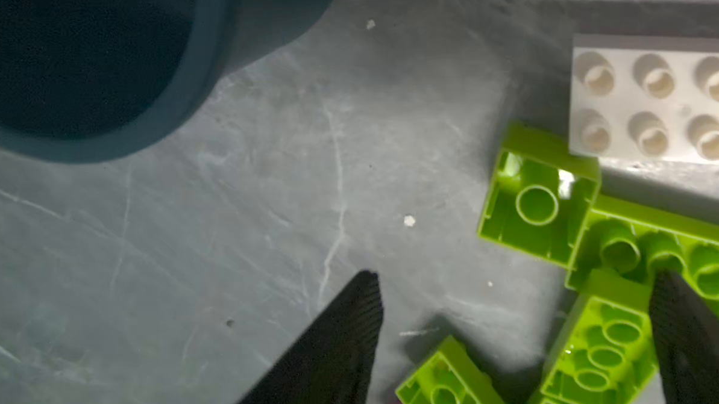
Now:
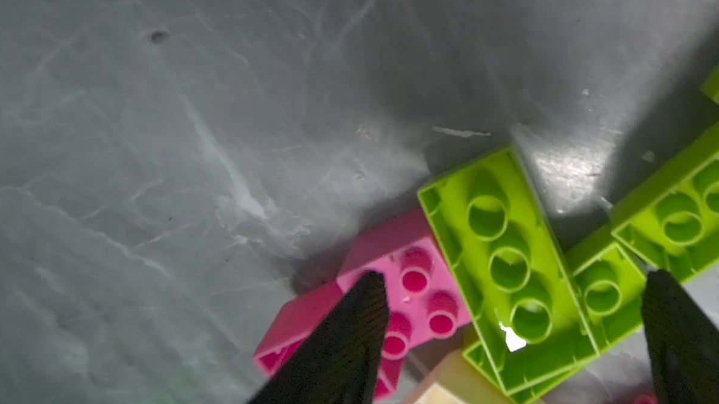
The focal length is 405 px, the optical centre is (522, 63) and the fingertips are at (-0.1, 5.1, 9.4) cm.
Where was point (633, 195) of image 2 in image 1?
[550, 356]
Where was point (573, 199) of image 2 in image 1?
[519, 357]
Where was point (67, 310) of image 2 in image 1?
out of view
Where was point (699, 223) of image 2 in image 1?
[602, 374]
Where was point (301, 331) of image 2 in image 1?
out of view
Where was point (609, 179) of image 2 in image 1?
[539, 337]
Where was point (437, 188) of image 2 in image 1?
[407, 386]
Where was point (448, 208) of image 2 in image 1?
[426, 389]
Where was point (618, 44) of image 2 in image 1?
[495, 246]
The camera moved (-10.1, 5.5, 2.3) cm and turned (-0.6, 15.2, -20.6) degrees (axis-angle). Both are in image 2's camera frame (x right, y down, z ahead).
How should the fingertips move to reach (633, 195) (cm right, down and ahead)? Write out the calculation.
Same point in image 1: (550, 356)
Lens distortion: small
With the camera's turn undone = (550, 356) rotated by (0.6, -15.2, 20.6) degrees = (334, 336)
Parallax in x = 334 - 633 = -299 px
Pixels from centre = 334 - 522 = -188 px
Depth = (focal length * move right - pixels from centre * move ahead) / parallax = (405 * (-10.1) - (-188) * 2.3) / (-299) = (-4090.5 - (-432.4)) / (-299) = -3658.1 / (-299) = 12.2 cm
Right of the camera ≈ 3.3 cm
Down from the camera ≈ 3.8 cm
From the fingertips = (right, down, depth) - fingertips = (3.3, 3.8, 12.2) - (-0.1, 5.1, 9.4) = (3.4, -1.3, 2.8) cm
If I closed now, would that point be between the fingertips? no
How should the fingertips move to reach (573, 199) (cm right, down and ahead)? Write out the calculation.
Same point in image 1: (519, 357)
Lens distortion: small
With the camera's turn undone = (519, 357) rotated by (0.6, -15.2, 20.6) degrees = (299, 331)
Parallax in x = 299 - 573 = -274 px
Pixels from centre = 299 - 522 = -223 px
Depth = (focal length * move right - pixels from centre * move ahead) / parallax = (405 * (-10.1) - (-223) * 2.3) / (-274) = (-4090.5 - (-512.9)) / (-274) = -3577.6 / (-274) = 13.1 cm
Right of the camera ≈ 1.7 cm
Down from the camera ≈ 4.2 cm
From the fingertips = (right, down, depth) - fingertips = (1.7, 4.2, 13.1) - (-0.1, 5.1, 9.4) = (1.8, -0.9, 3.7) cm
If I closed now, would that point be between the fingertips? no
